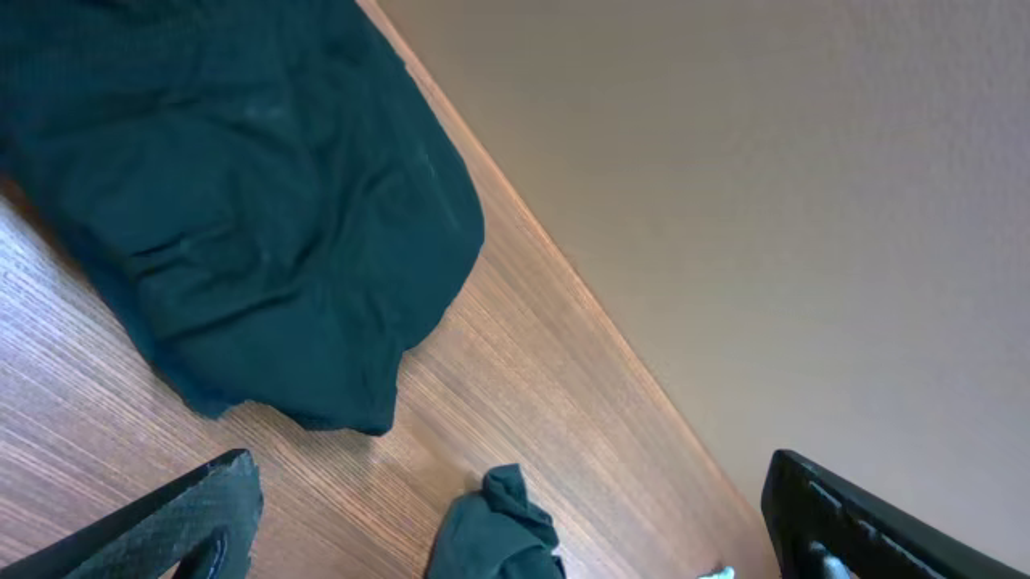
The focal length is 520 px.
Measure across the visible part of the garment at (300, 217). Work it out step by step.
Actual size ~ 30.5 cm
Opposite edges: (44, 217), (482, 217)
Apparent size = 482 - 44 = 438 px
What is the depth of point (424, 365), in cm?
48.5
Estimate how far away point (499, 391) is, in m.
0.541
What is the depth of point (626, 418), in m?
0.675
